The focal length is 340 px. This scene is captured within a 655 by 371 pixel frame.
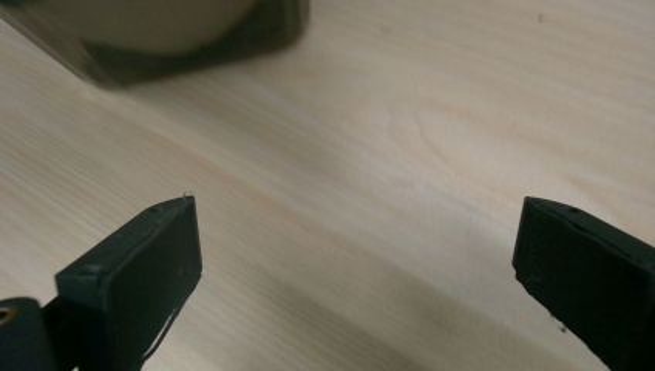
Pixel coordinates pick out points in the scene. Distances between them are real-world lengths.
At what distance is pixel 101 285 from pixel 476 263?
12.2cm

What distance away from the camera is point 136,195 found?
149mm

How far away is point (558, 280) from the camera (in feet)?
0.248

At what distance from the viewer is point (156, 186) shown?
15.0cm

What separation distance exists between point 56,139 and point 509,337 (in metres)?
0.216

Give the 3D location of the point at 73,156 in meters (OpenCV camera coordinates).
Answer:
(-0.121, -0.013, 0.159)

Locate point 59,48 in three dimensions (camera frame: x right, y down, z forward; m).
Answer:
(-0.114, -0.058, 0.142)

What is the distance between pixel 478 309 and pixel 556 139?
0.280 feet

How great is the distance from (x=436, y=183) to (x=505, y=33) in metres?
0.098

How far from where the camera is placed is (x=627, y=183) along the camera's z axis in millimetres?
140

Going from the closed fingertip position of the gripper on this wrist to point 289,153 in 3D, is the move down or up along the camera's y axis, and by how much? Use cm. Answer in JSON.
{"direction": "up", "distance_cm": 2.1}

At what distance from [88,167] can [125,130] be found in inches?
0.94

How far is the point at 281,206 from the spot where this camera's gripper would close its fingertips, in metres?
0.042

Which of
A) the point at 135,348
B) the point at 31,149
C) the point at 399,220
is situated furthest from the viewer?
the point at 31,149

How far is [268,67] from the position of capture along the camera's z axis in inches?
6.86

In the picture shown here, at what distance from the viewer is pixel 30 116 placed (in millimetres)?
169

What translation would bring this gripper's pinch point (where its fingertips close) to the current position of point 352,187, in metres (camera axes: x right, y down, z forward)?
(0.002, -0.005, 0.033)

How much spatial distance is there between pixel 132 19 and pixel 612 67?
22.1 cm

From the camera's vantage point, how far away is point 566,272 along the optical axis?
0.073 m

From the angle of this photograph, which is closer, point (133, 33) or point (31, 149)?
point (133, 33)

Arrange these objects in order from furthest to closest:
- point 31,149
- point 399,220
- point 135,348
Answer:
point 31,149 → point 399,220 → point 135,348

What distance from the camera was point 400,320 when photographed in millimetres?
124

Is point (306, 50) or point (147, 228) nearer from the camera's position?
point (147, 228)

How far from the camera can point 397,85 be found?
16.5 cm

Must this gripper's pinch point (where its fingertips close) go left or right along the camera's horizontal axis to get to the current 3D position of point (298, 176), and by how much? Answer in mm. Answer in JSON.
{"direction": "left", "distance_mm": 21}

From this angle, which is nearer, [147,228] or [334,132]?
[147,228]

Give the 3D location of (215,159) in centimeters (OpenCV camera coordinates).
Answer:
(-5.1, -1.2, 15.4)
